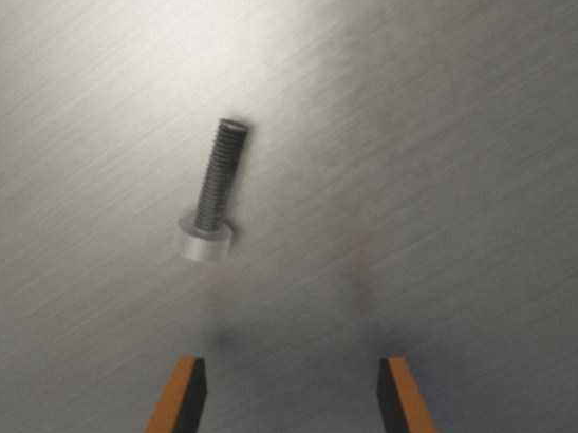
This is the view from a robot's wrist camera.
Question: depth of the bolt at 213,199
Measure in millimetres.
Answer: around 105 millimetres

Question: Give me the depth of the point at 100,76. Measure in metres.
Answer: around 0.105 metres

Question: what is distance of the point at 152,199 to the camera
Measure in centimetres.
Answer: around 11.7 centimetres

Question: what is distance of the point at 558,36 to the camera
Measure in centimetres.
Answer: around 10.2 centimetres

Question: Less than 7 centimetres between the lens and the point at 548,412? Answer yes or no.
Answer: no

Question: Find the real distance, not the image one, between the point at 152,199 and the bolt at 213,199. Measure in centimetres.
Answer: around 2.2 centimetres

